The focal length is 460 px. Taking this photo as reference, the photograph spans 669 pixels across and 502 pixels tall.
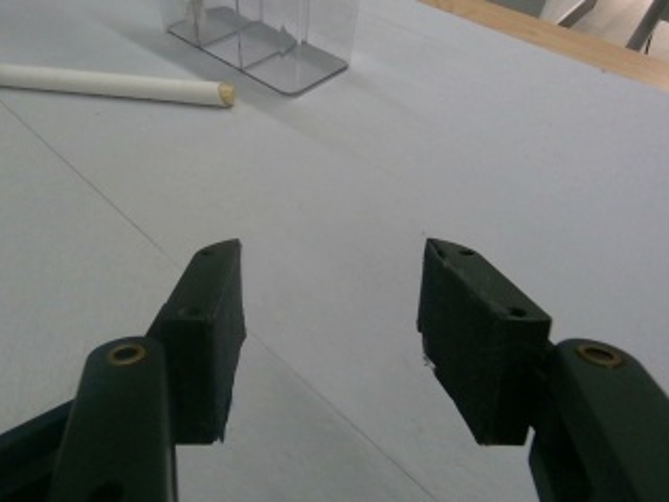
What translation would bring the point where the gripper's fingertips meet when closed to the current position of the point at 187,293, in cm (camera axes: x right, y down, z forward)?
(-2.4, 0.1, -3.5)

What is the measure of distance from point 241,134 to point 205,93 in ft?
0.12

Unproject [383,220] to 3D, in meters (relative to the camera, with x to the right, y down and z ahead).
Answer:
(0.022, -0.014, 0.209)

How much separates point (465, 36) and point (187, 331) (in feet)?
1.10

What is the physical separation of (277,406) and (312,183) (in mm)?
111

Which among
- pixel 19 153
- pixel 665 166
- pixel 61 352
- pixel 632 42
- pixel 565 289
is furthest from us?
pixel 632 42

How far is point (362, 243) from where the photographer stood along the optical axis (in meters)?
0.20

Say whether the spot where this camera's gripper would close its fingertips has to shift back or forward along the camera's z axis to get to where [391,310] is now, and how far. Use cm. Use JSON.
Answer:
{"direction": "forward", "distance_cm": 6.6}

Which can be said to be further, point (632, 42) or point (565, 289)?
point (632, 42)

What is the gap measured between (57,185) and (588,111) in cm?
29.7

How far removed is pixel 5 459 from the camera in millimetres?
55

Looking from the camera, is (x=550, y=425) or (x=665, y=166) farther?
(x=665, y=166)

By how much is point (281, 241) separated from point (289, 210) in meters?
0.02

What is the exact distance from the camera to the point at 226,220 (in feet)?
0.65

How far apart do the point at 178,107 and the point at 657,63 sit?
0.37 m

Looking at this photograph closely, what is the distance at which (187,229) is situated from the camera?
194 millimetres

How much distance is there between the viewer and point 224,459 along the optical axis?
13.6 centimetres

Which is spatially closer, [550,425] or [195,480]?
[550,425]

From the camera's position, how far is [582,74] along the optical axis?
0.31m

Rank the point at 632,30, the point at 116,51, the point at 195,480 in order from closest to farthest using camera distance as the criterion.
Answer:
1. the point at 195,480
2. the point at 116,51
3. the point at 632,30

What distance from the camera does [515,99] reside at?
287 mm

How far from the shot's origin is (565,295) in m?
0.19

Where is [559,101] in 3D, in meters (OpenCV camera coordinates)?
(0.136, -0.091, 0.289)

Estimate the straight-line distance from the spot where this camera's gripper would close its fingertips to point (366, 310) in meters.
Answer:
0.07

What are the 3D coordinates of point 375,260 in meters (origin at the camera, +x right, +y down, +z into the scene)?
(0.017, 0.004, 0.194)

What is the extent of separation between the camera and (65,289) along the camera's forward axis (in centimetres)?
16.8

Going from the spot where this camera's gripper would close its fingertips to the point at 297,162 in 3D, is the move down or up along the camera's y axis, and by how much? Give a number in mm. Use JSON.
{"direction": "up", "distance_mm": 51}
